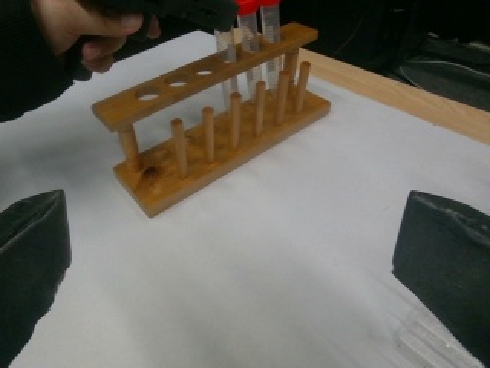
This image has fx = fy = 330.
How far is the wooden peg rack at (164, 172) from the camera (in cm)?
32.3
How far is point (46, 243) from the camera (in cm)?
7.6
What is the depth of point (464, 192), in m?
0.285
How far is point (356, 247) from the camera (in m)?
0.255
